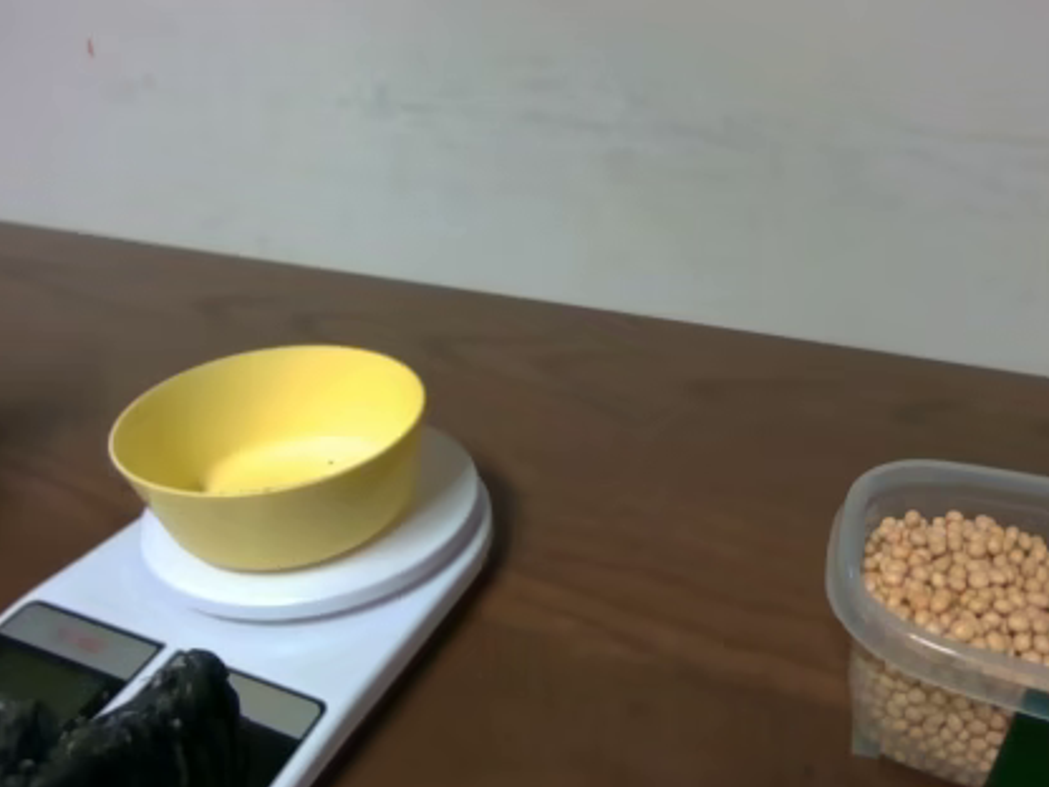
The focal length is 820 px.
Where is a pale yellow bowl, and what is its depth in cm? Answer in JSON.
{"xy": [266, 447], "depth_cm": 36.8}
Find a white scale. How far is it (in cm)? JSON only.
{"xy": [316, 631], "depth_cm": 30.7}
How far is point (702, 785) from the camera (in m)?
0.282
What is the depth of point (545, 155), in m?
0.595
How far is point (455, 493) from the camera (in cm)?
36.4
